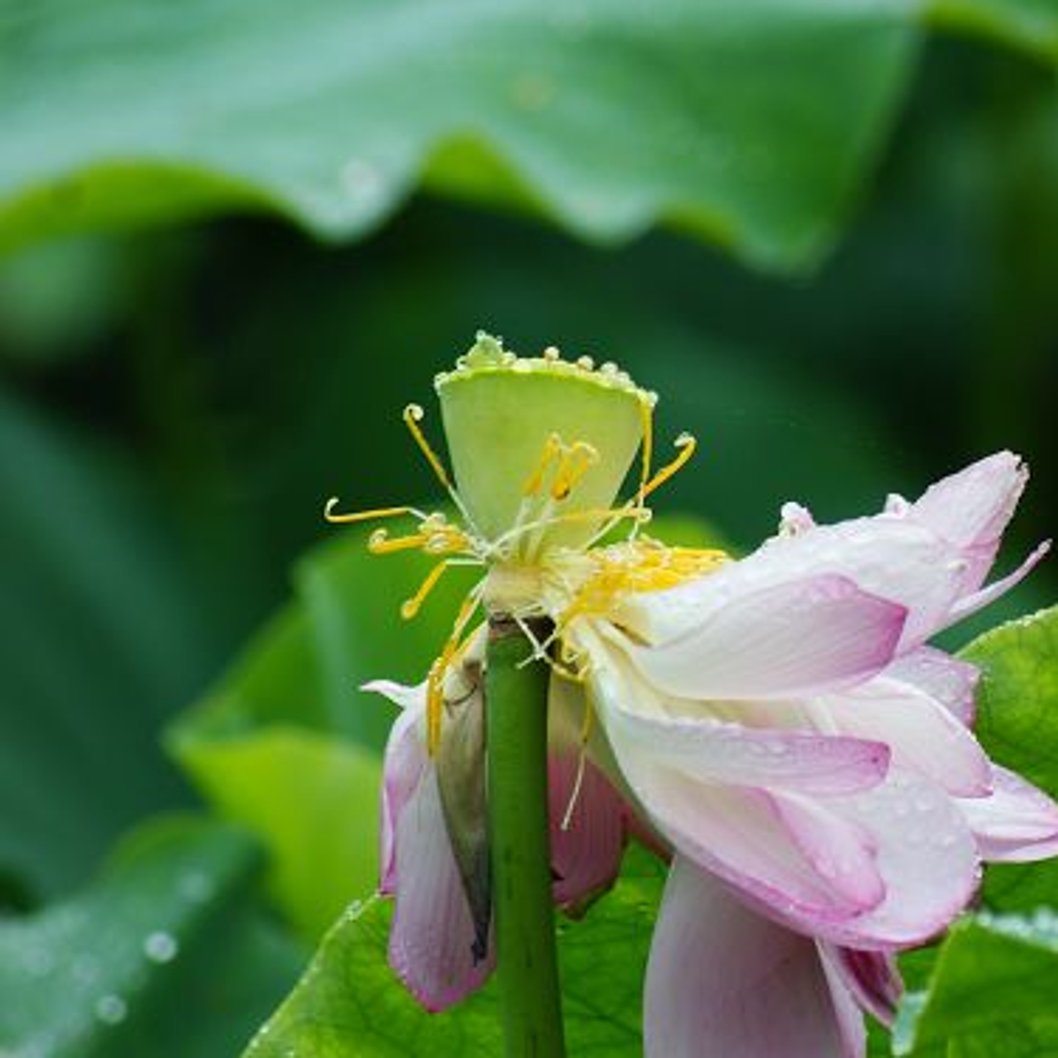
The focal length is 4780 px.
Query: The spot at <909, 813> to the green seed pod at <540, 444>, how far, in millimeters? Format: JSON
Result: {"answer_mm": 83}
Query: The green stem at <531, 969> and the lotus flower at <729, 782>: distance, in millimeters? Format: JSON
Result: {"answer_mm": 44}
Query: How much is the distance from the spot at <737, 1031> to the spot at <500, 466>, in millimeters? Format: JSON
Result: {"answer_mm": 96}
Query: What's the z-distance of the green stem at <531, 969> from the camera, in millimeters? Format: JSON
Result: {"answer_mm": 710}
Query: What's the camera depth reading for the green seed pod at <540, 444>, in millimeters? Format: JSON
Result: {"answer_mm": 749}
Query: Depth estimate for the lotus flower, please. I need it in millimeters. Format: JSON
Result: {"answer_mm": 730}
